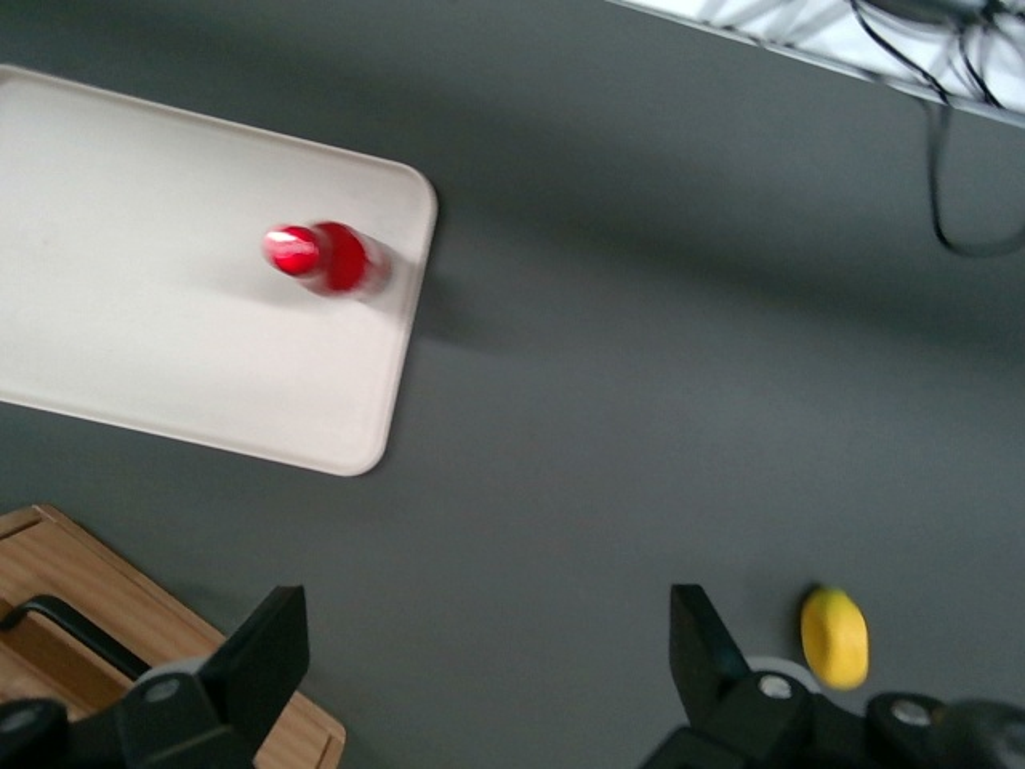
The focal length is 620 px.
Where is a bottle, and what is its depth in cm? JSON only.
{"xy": [324, 260], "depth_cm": 36.0}
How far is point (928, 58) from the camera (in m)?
0.52
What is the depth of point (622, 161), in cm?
52.1
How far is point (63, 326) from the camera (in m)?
0.51
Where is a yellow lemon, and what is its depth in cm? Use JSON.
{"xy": [835, 638], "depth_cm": 52.8}
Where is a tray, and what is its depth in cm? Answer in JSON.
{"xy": [143, 305], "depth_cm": 51.5}
